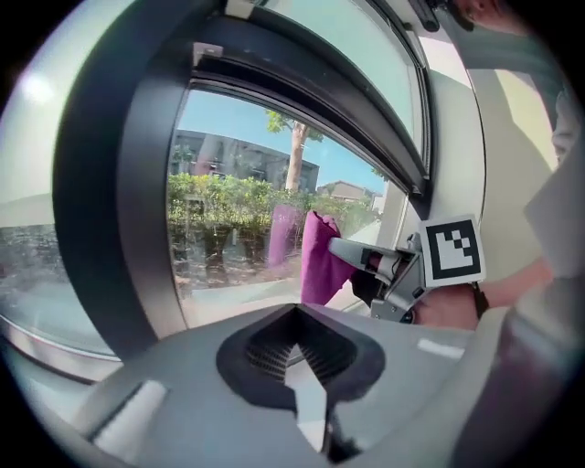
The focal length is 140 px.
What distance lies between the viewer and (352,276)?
0.635 feet

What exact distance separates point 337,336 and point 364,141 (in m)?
0.38

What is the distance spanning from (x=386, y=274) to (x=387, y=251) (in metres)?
0.03

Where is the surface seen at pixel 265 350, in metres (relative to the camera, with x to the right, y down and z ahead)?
(-0.016, 0.068, 0.066)

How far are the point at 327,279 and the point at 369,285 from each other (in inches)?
2.49

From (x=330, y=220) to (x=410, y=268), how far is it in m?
0.13

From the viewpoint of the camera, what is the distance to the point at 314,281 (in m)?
0.21

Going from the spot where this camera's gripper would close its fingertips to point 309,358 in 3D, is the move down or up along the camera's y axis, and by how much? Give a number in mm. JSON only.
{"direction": "down", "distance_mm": 42}

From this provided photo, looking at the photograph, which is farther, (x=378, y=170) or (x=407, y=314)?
(x=378, y=170)

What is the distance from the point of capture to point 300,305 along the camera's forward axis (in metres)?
0.10

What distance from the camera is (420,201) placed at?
521mm

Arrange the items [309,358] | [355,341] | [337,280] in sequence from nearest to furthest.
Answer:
[355,341] < [309,358] < [337,280]

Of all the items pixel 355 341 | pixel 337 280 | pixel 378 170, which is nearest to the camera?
pixel 355 341

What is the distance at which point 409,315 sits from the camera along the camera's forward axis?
11.1 cm

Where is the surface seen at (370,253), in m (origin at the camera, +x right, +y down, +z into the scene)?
(0.090, 0.023, 0.149)

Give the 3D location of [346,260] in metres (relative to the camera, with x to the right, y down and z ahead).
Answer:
(0.071, 0.034, 0.174)

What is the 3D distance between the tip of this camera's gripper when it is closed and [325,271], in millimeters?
104

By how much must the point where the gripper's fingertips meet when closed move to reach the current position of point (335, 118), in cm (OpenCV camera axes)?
(7.4, -28.5, 11.1)

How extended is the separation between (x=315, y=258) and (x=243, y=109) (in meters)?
0.27

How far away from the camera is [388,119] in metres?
0.24

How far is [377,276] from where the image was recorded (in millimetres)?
142

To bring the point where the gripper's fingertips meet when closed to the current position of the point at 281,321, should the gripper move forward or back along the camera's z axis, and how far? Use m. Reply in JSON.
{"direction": "back", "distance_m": 0.026}

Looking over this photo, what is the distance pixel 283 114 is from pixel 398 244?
0.75m

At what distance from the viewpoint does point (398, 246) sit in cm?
61.3

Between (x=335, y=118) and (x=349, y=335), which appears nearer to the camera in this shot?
(x=349, y=335)

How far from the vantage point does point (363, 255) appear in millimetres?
155
